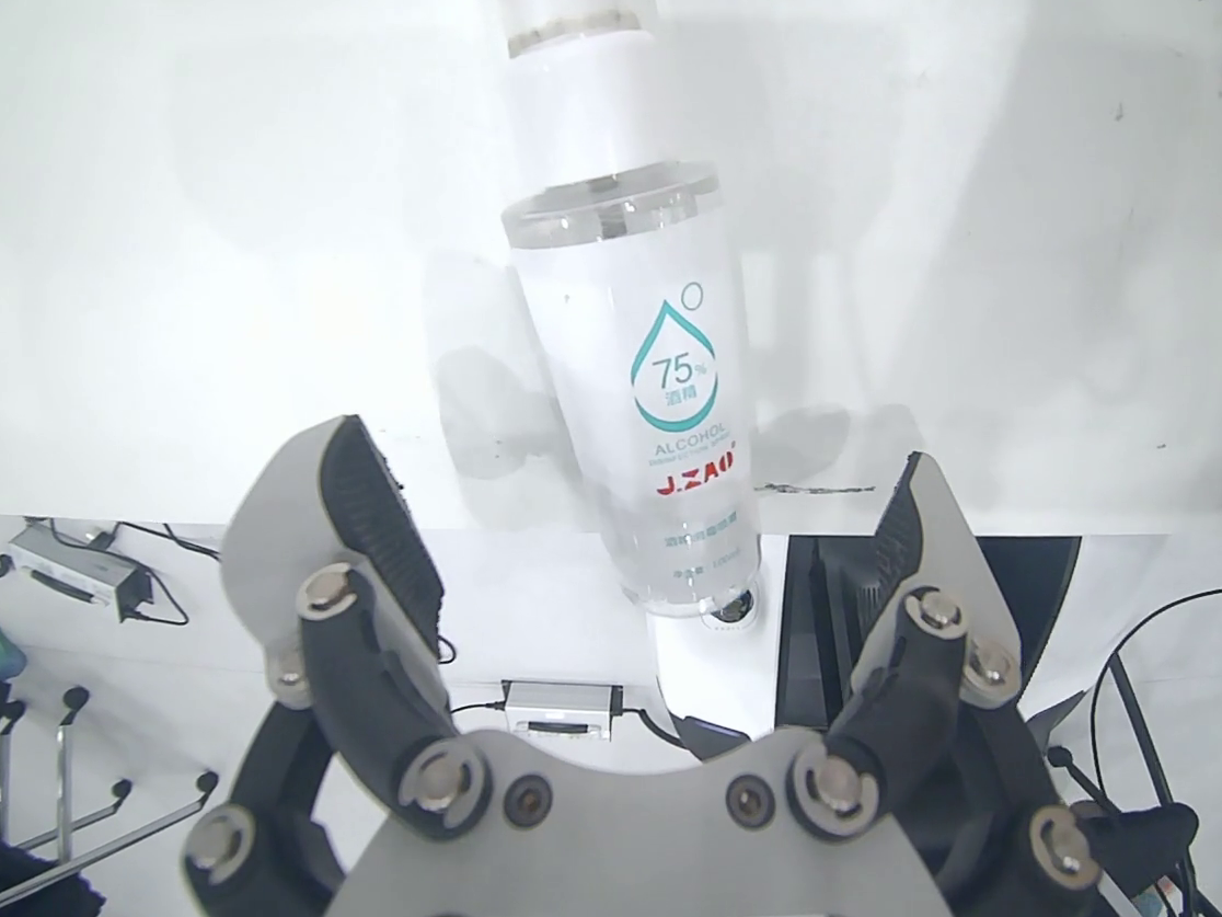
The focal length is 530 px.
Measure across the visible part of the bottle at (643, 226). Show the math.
True span ≈ 3.5 cm
Edge pixels: (512, 259), (721, 208)
Span in pixels = √((721 − 512)² + (259 − 208)²) = 215 px
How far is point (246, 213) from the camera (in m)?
0.114
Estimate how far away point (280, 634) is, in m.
0.082
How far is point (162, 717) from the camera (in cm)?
138.7
